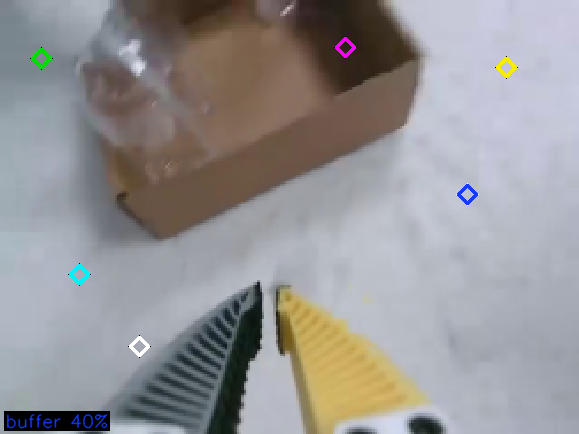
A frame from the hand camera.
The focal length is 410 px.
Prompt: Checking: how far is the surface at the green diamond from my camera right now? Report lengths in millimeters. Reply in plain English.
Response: 303mm, roughly.

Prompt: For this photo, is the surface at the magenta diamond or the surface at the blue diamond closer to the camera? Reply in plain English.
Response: Should be the surface at the blue diamond.

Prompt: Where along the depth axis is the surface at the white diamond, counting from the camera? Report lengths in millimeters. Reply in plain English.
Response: The camera is 212mm from the surface at the white diamond.

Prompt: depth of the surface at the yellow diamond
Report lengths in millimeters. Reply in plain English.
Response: It's 231mm away.

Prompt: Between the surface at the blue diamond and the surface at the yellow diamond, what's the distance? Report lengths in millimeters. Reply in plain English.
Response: Roughly 83mm in a straight line.

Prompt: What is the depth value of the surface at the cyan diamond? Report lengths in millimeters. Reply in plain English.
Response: Its depth is about 234mm.

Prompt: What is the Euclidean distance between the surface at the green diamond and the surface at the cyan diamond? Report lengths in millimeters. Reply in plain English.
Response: The distance is about 177mm.

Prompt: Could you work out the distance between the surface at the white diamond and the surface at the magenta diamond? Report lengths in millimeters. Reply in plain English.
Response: Approximately 214mm.

